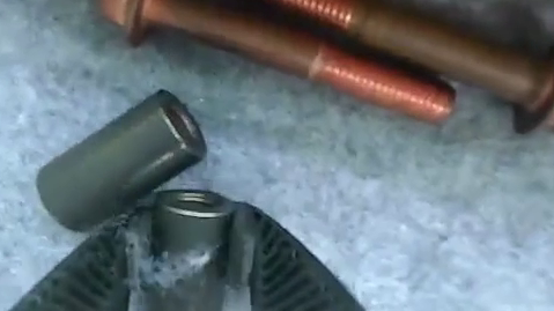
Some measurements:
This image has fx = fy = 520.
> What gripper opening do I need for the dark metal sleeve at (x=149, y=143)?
about 16 mm
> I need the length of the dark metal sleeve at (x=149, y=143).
about 36 mm
